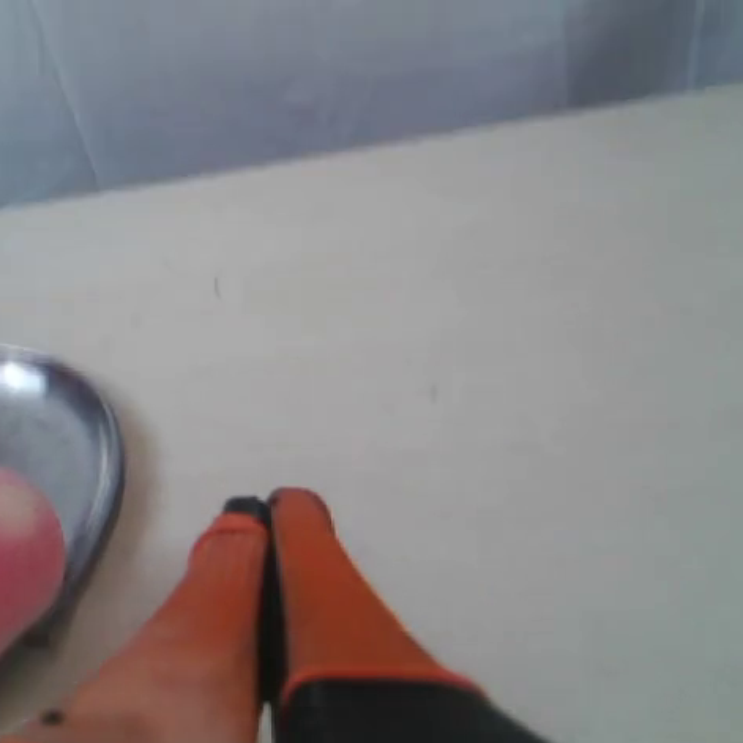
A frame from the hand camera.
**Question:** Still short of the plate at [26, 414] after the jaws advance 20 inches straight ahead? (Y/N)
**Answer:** N.

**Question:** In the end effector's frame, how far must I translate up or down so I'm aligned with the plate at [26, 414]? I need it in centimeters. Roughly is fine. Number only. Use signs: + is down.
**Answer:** 12

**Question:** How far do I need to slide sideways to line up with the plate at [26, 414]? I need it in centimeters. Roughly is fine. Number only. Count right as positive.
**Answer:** -14

